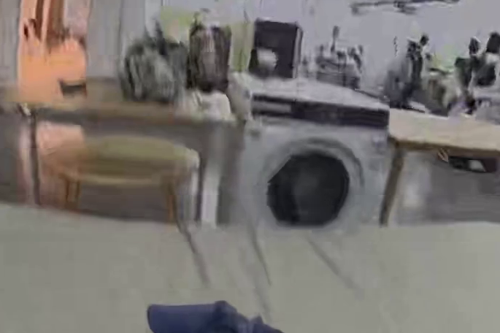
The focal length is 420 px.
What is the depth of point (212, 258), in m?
0.93
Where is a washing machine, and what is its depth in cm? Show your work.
Pixel: (313, 158)
Opposite edges: (239, 150), (390, 155)
Apparent size = sqrt((390 - 239)^2 + (155 - 150)^2) = 151 px
True size ≈ 60.9 cm
Distance = focal length * true size / apparent size = 420 * 60.9 / 151 = 169.4 cm
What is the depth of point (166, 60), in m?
1.69
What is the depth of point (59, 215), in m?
1.00
